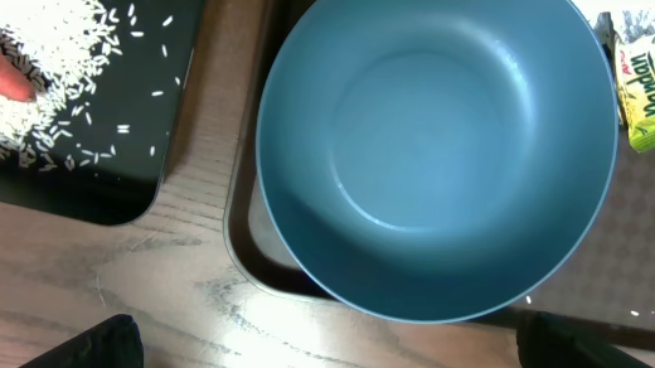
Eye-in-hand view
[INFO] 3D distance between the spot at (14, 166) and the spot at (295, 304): 7.6 inches.
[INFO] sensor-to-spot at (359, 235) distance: 10.5 inches.
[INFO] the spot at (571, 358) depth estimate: 2.8 inches.
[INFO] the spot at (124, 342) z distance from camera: 3.6 inches.
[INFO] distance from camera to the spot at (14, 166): 9.5 inches.
